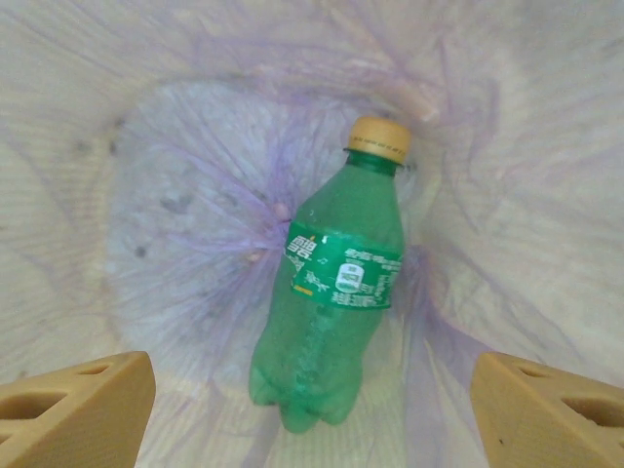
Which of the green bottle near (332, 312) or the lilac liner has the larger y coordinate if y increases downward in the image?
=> the green bottle
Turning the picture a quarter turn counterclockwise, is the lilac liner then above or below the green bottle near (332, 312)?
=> below
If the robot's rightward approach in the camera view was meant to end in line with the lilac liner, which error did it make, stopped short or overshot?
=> overshot
